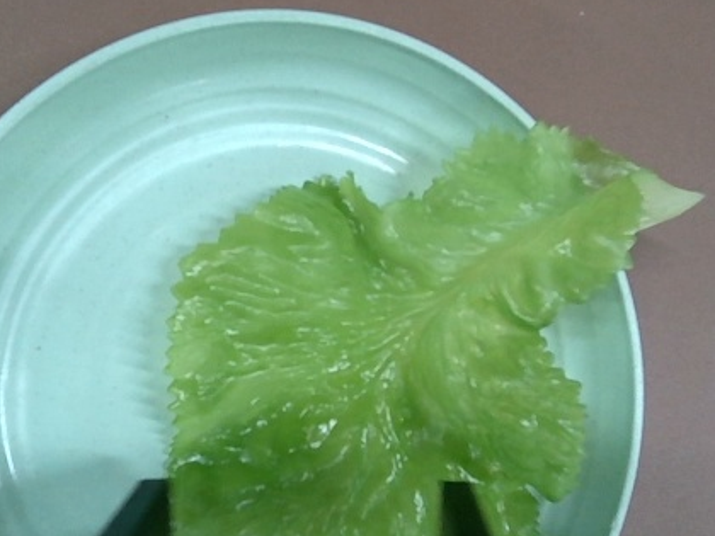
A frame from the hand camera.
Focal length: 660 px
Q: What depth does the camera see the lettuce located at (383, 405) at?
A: about 180 mm
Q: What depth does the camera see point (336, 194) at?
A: about 183 mm
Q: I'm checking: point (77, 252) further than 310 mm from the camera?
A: no
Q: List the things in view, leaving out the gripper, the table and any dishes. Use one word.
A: Lettuce
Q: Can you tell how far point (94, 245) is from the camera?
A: about 164 mm
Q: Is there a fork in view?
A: No, there's no fork.
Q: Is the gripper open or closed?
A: The gripper is open, with its two dark fingertips spread apart at the bottom edge.
